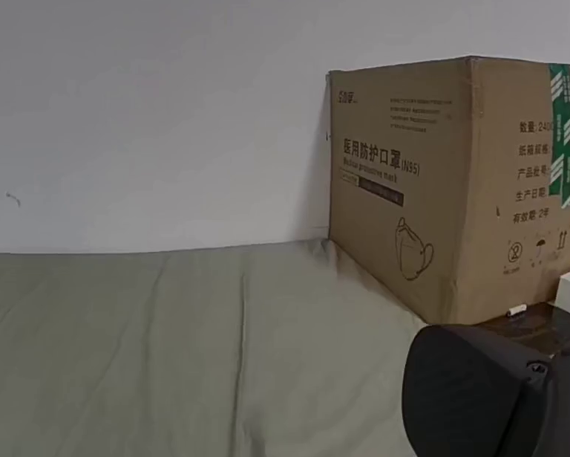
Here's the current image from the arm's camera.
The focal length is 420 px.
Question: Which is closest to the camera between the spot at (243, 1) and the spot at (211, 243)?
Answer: spot at (243, 1)

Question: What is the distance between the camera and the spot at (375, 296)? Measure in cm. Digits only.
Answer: 92.2

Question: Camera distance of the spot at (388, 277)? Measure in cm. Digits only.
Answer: 97.7

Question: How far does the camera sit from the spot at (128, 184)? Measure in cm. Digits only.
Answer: 107.8

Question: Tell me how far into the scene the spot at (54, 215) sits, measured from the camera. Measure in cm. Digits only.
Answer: 103.7

